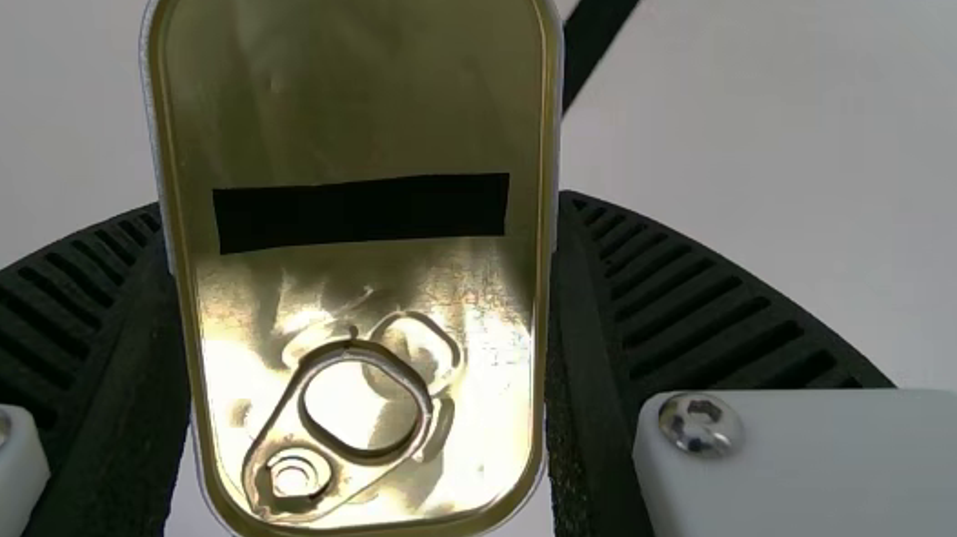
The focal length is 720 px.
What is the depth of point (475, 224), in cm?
10.4
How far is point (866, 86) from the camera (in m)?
0.257
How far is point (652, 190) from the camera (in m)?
0.256
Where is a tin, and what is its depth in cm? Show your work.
Position in the image: (355, 93)
Opposite edges: (164, 236), (555, 236)
Apparent size = 555 - 164 = 391 px
True size ≈ 5.5 cm
Depth = focal length · true size / apparent size = 720 · 5.5 / 391 = 10.1 cm
